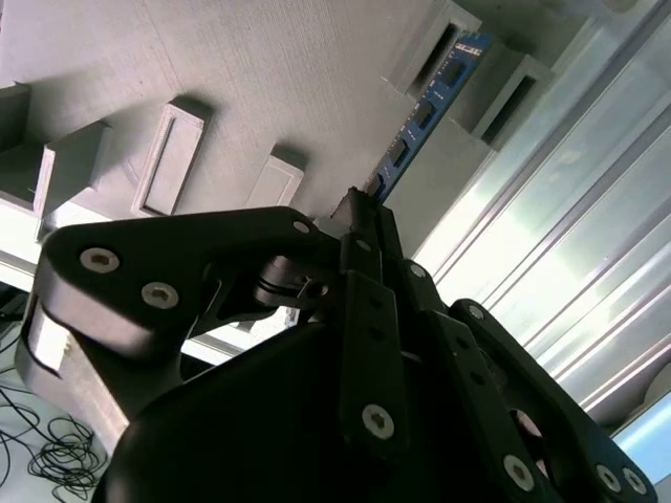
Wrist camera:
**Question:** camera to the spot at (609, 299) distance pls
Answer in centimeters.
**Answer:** 24.6 cm

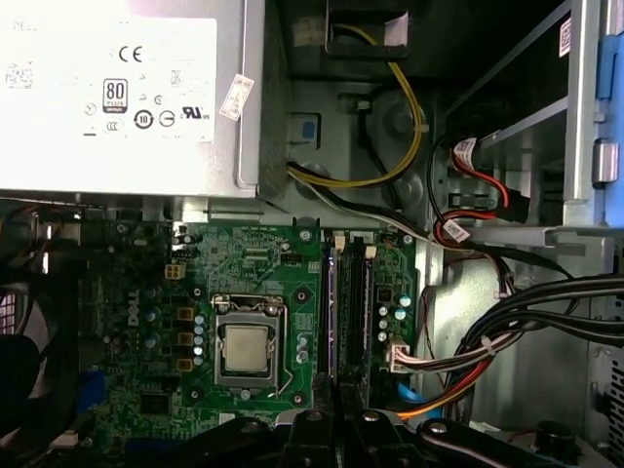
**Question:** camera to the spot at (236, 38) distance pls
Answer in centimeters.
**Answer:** 13.2 cm

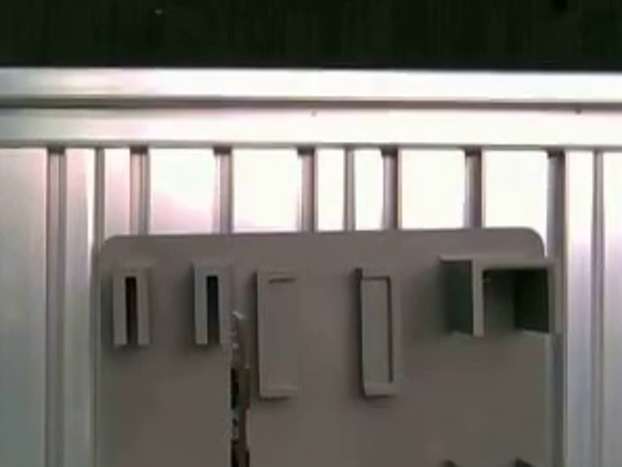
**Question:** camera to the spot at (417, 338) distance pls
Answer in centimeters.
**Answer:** 39.6 cm

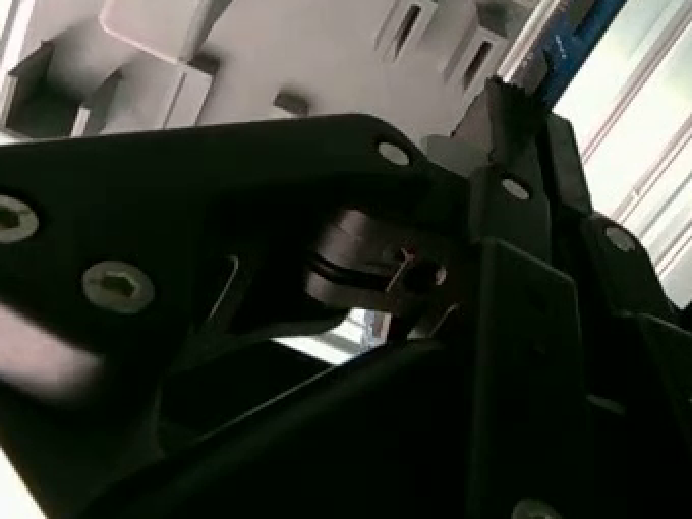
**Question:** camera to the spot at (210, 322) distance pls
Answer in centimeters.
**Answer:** 9.8 cm

